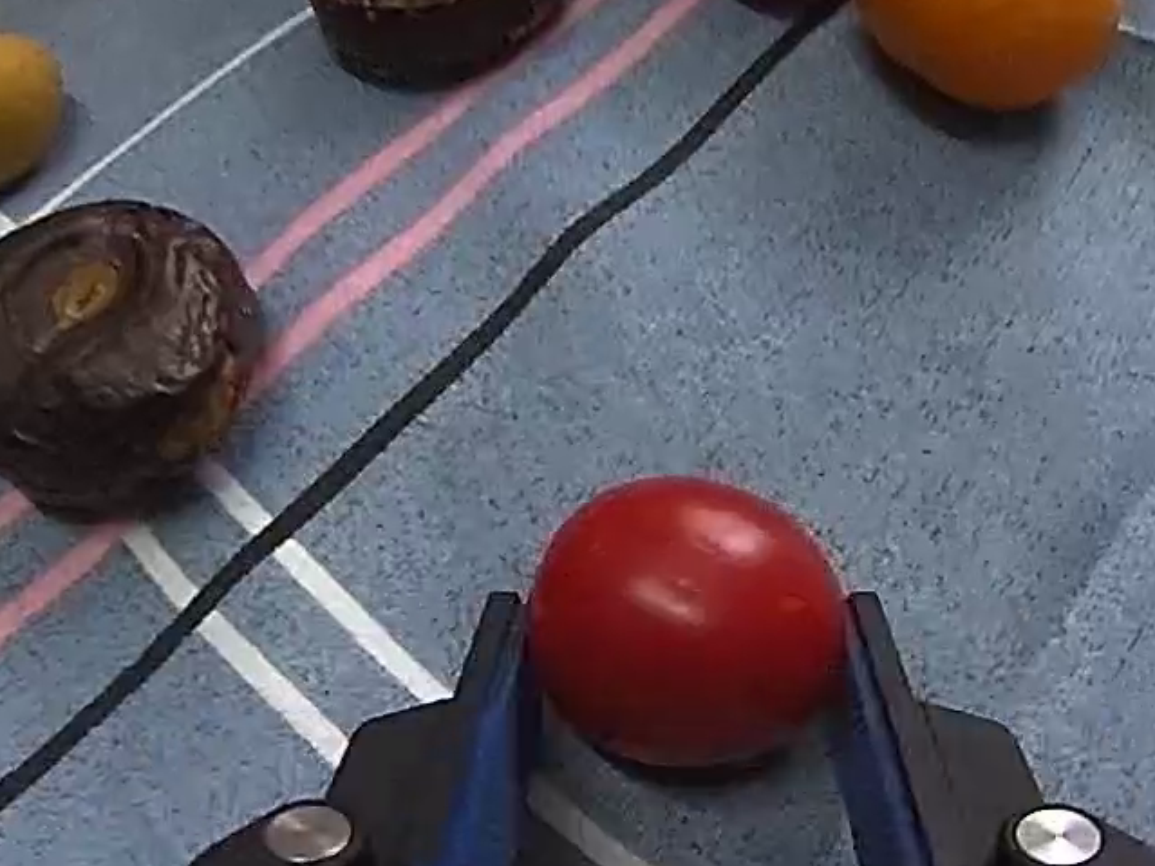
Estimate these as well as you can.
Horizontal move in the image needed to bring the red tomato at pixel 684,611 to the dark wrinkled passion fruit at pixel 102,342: left.
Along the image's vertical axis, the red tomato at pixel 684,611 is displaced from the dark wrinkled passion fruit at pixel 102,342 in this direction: down.
